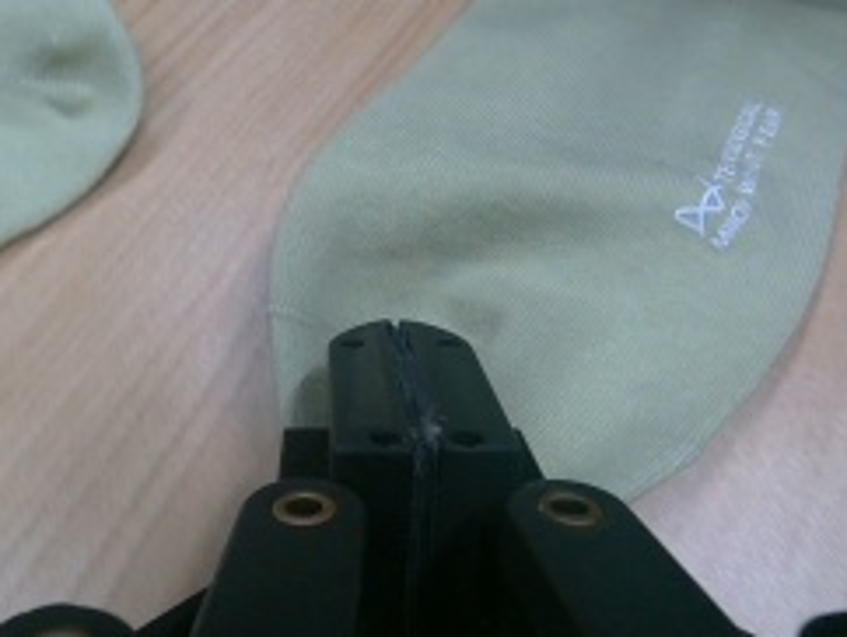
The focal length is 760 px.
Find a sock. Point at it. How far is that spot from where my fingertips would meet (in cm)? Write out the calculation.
Where the fingertips would meet: pixel (387, 415), depth: about 11.4 cm
Sock: pixel (565, 201), depth: about 11.3 cm
Forward = object depth - fingertip depth = 11.3 - 11.4 = -0.1 cm
Right of the fingertips: about 2.6 cm
Down from the fingertips: about -3.2 cm
Straight-line distance = sqrt(forward^2 + right^2 + down^2) = sqrt((-0.1)^2 + 2.6^2 + (-3.2)^2) = 4.1 cm
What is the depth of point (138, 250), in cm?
13.2
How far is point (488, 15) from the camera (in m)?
0.155
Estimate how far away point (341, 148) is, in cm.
12.9
